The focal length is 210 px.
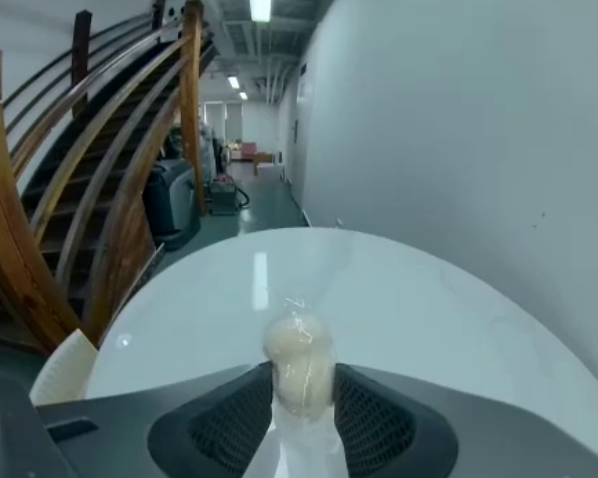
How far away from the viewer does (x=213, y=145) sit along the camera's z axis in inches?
115.54

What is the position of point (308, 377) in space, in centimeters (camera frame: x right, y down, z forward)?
(0.5, 7.3, 9.5)

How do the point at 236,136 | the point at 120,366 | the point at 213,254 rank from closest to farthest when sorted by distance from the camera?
the point at 120,366, the point at 213,254, the point at 236,136

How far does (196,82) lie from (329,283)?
2527mm

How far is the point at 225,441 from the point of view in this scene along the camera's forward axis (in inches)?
2.19

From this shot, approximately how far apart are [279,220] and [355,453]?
240.7 cm

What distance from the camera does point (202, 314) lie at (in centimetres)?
22.2

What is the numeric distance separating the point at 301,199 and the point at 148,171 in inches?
67.02

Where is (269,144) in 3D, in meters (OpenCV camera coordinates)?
(-0.618, -2.026, 4.327)

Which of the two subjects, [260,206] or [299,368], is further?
[260,206]

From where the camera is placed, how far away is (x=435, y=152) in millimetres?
518

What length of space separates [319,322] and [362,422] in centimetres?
15.6

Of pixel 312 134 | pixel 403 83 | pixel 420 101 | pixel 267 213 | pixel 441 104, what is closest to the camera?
pixel 441 104

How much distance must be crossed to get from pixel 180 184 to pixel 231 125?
321.7 cm

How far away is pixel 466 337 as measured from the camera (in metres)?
0.198

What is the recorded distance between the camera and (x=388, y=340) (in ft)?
0.658

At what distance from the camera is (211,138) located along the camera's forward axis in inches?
104.40

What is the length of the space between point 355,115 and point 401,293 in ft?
3.660

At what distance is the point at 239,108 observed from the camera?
4009 mm

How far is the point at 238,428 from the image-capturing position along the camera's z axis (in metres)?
0.063

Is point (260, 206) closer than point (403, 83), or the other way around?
point (403, 83)

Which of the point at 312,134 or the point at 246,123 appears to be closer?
the point at 312,134

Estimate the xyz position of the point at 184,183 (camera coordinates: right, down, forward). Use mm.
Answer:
(-1004, -509, 1716)
